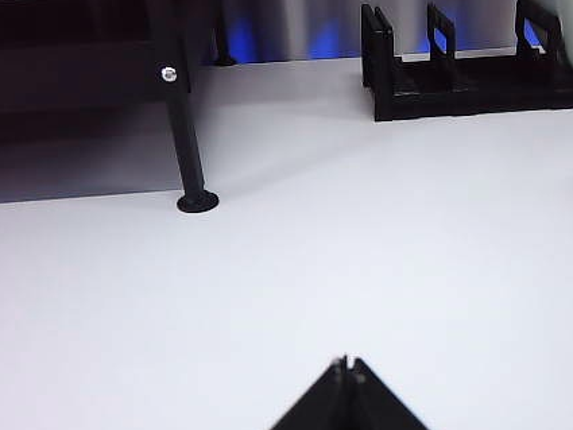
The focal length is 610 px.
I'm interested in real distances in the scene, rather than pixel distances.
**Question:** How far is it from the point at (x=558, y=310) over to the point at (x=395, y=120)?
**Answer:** 0.289 m or so.

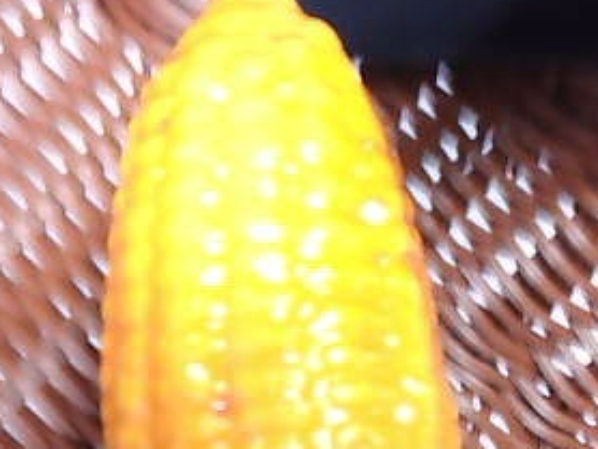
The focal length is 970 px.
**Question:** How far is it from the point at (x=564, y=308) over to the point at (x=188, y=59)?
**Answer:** 0.117 m or so.

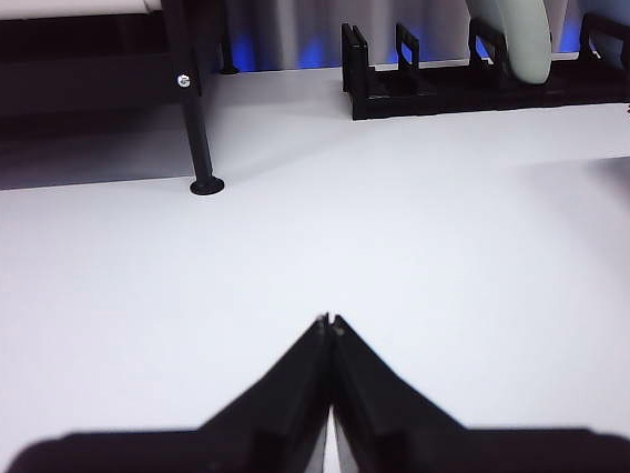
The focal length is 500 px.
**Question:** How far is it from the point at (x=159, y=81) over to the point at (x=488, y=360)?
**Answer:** 0.283 m or so.

